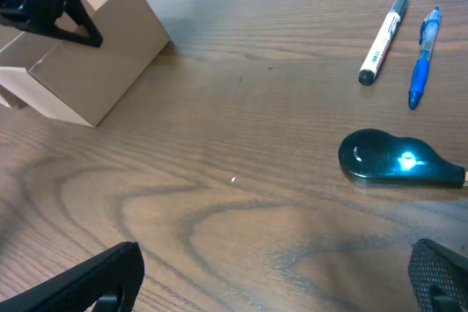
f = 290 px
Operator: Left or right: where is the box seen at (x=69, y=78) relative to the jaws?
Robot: left
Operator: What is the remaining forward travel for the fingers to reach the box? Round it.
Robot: 0.28 metres
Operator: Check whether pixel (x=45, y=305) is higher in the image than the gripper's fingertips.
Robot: no
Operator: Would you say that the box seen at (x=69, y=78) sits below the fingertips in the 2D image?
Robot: no
